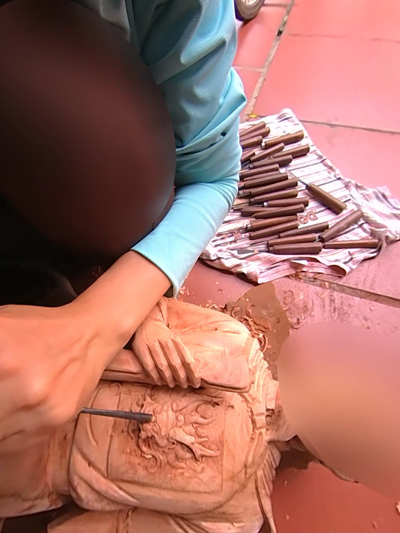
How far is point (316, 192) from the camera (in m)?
0.576
